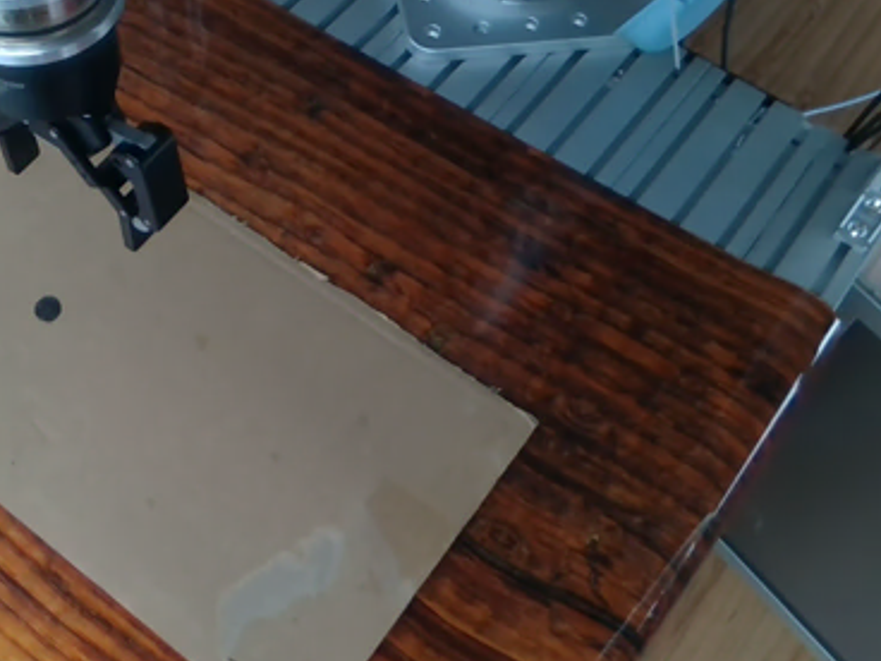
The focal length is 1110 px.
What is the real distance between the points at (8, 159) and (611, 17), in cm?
52.2
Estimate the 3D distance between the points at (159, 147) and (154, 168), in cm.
1.2
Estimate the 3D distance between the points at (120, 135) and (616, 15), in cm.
51.7
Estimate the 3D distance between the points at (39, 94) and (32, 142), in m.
0.142
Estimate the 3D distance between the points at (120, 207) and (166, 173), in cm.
4.1
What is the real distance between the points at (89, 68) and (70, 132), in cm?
5.3
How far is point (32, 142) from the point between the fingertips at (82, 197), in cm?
4.5
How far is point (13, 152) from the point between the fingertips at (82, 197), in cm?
4.7
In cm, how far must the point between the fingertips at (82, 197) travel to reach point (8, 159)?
4.8
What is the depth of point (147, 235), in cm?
61.3
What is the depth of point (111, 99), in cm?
54.5
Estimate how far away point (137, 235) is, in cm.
61.7
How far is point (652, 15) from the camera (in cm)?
86.7
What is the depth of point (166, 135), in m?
0.546
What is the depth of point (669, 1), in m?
0.854
